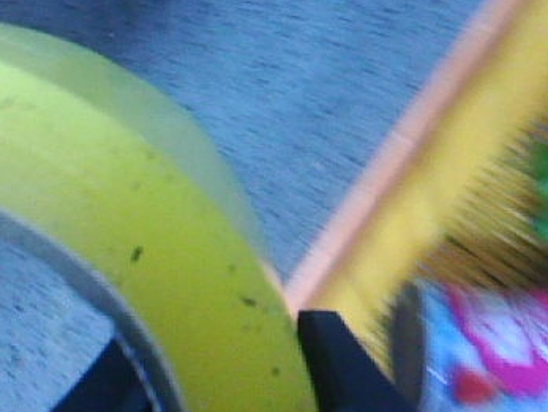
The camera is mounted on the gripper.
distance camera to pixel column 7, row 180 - 2.7 inches
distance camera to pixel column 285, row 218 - 12.8 inches
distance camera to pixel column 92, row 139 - 2.8 inches
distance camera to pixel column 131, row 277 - 2.9 inches
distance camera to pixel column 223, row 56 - 13.3 inches
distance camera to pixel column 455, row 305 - 10.6 inches
